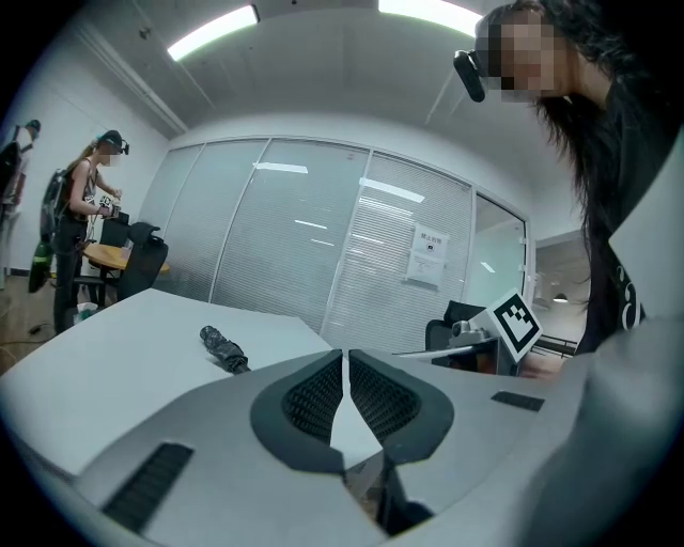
Range to the umbrella seen at column 224, row 349? Round it.
0.4 m
depth of the spot at pixel column 285, row 188
Round it.
1.3 m
Estimate the camera's range to the spot at pixel column 372, row 222. Round it.
1.2 m
what is distance of the spot at pixel column 221, row 187 to the camera
Round it.
1.3 m
Can you measure the umbrella seen at column 224, row 349 to the spot at pixel column 229, row 213? Round it.
1.4 m
